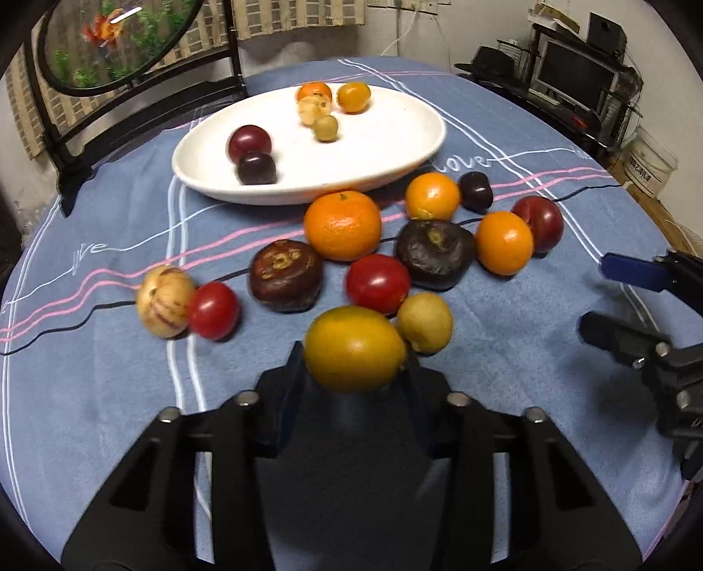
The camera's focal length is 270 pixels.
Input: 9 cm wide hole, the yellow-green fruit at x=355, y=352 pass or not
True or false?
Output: true
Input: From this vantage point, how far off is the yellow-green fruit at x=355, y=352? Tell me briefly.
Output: Approximately 9.5 cm.
